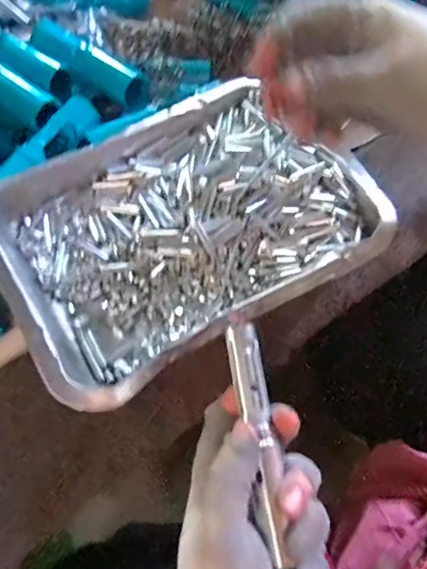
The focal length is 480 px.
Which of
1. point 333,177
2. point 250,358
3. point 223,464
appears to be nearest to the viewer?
point 223,464

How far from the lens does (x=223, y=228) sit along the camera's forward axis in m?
0.343

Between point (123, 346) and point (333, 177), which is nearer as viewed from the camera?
point (123, 346)

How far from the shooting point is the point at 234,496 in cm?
22.9

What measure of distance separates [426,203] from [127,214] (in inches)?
9.18

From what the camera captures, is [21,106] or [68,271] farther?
[21,106]

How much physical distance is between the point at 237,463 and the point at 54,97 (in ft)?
1.026

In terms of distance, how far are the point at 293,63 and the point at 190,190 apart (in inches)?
4.91

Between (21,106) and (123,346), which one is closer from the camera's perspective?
(123,346)

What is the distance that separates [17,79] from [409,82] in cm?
30.8

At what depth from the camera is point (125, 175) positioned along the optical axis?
35.8 centimetres

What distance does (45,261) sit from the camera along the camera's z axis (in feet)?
1.103

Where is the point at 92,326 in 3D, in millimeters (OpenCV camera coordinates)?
(-79, 28, 318)

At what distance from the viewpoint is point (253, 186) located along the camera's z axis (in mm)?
352

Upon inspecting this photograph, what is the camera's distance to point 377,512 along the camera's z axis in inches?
17.33

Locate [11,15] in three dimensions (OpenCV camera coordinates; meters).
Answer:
(-0.183, -0.245, 0.454)

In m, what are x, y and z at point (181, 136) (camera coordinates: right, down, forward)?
(-0.024, -0.114, 0.373)

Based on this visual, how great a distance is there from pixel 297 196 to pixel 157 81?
7.18 inches

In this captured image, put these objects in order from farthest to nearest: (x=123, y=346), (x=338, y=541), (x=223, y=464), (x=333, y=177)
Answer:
(x=338, y=541) → (x=333, y=177) → (x=123, y=346) → (x=223, y=464)

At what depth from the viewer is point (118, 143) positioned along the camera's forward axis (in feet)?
1.215

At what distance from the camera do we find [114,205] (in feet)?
1.147

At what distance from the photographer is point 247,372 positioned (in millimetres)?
266

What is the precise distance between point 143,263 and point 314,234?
12.3 cm
